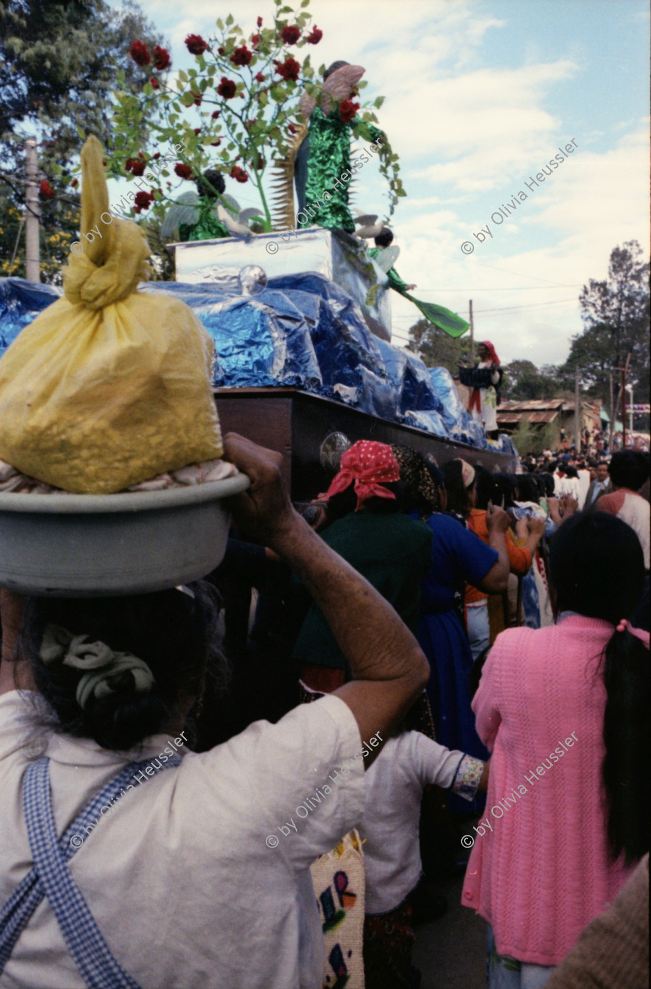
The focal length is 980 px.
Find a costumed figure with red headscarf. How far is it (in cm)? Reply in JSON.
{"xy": [368, 553], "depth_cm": 239.6}
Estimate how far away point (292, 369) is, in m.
3.060
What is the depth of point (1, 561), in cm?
140.8
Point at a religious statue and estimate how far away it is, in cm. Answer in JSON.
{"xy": [323, 155], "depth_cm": 413.8}
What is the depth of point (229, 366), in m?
3.060
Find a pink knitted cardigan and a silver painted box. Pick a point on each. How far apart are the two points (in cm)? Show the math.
Pink knitted cardigan: at (548, 802), depth ≈ 187.5 cm
Silver painted box: at (293, 260), depth ≈ 409.8 cm
Offset in the image plane ≈ 165.8 cm
Depth offset = 409.8 − 187.5 = 222.3 cm
Total distance = √(offset in the image plane² + depth offset²) = √(165.8² + 222.3²) = 277.3 cm
